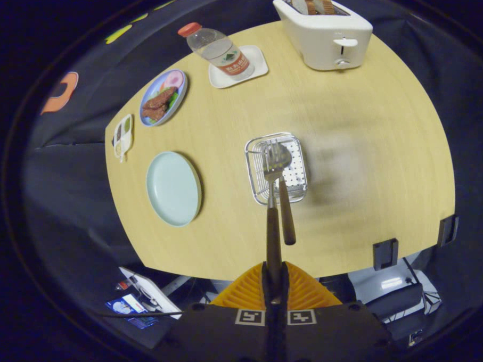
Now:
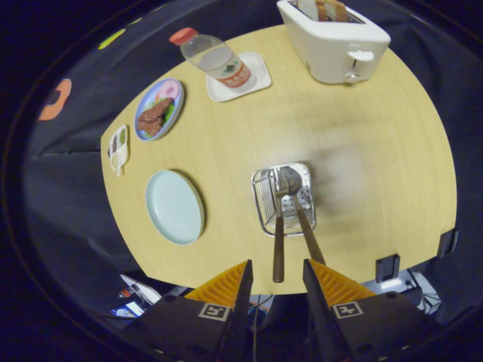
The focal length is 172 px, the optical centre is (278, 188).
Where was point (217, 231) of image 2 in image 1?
[213, 211]
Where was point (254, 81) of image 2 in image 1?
[252, 69]
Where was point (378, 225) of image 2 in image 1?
[374, 206]
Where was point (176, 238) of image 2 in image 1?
[173, 220]
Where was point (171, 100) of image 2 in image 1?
[175, 89]
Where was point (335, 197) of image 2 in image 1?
[329, 179]
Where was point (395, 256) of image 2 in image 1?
[393, 241]
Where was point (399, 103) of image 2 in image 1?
[392, 89]
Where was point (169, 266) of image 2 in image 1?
[164, 251]
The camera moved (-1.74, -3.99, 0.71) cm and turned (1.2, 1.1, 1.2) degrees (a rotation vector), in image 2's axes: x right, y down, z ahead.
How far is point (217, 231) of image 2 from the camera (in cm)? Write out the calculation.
Same point in image 1: (213, 211)
Lens distortion: too large to triangulate
Depth by eye ≈ 36.3 cm
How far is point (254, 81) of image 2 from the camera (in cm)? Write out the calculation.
Same point in image 1: (252, 69)
Lens distortion: too large to triangulate
Depth by eye ≈ 27.9 cm
